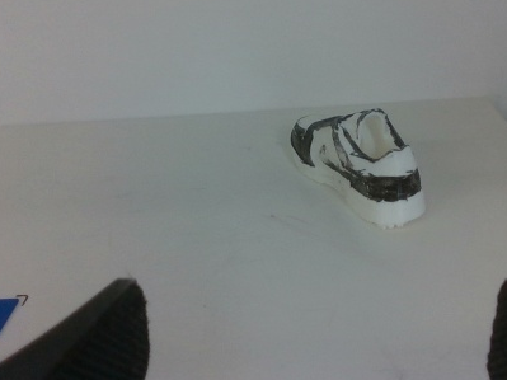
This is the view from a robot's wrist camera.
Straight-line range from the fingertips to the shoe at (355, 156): 0.316 m.
